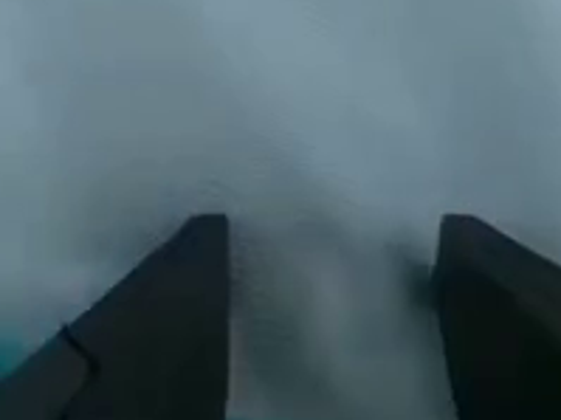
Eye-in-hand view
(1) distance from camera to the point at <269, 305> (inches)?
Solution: The depth is 4.4 inches.
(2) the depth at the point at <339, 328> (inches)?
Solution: That's 4.5 inches.
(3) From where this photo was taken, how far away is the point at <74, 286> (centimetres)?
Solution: Its depth is about 10.8 centimetres.
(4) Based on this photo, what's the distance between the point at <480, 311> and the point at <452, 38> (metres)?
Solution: About 0.043 metres.
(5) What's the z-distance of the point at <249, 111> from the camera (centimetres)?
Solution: The point at <249, 111> sits about 11.4 centimetres away.
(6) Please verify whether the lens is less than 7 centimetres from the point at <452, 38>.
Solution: no
